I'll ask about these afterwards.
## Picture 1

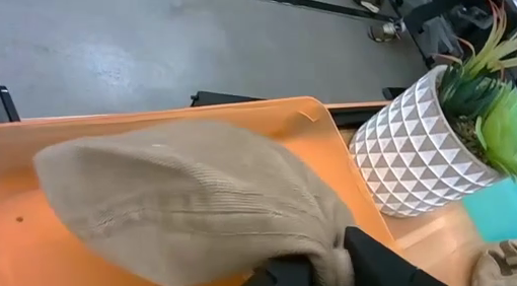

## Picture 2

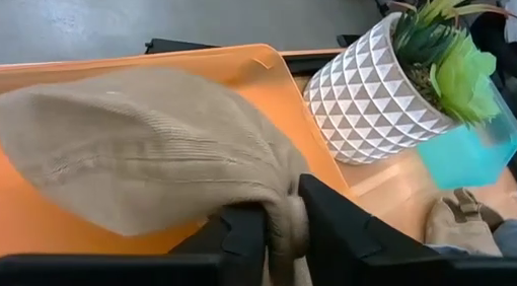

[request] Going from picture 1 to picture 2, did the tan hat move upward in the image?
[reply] Yes.
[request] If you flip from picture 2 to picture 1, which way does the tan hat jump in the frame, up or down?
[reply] Down.
